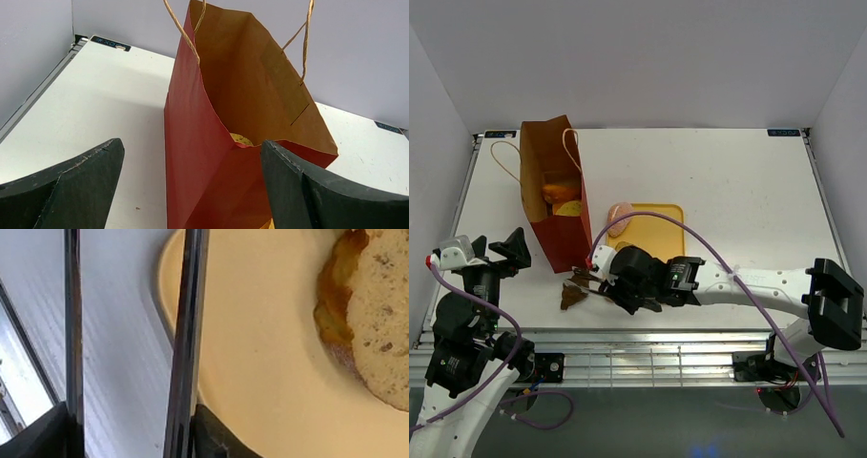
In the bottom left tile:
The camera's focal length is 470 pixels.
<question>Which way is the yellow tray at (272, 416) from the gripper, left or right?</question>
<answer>Right</answer>
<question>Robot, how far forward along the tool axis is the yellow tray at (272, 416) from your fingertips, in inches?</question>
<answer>2.1 inches</answer>
